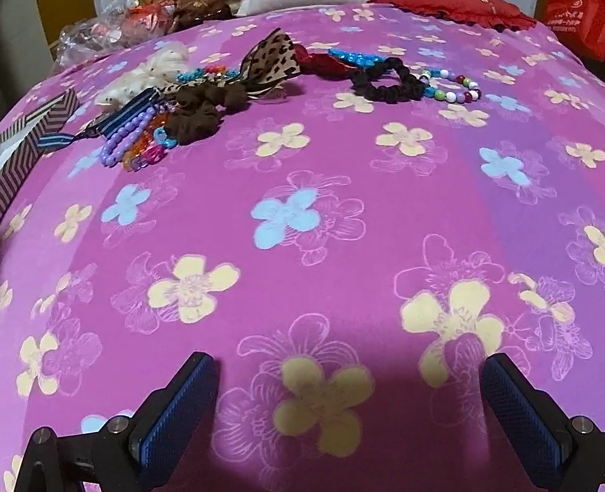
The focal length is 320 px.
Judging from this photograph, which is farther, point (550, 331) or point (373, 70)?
point (373, 70)

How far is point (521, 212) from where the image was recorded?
0.15m

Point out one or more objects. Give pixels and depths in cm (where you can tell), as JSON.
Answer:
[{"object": "round table", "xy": [521, 220], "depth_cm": 14.6}, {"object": "red cushion", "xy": [450, 1], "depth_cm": 50.5}, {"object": "red shopping bag", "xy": [581, 19]}]

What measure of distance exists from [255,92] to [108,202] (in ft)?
0.50

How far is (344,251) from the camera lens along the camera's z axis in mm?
145

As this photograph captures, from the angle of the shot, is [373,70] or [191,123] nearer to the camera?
[191,123]

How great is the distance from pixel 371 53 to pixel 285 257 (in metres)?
0.31

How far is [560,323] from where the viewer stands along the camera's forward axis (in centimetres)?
10.6

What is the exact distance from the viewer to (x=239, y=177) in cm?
18.9

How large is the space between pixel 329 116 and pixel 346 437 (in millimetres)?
210

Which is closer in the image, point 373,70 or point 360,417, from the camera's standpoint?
point 360,417

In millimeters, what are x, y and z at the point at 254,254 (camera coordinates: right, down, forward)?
(-23, 4, 150)

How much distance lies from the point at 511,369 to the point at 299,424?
3.02 inches

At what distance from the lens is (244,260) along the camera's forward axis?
14.9cm

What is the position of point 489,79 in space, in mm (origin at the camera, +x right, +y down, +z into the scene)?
(202, -194, 276)

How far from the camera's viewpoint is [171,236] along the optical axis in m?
0.17

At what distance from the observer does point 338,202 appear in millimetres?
166

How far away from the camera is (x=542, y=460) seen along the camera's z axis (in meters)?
0.05
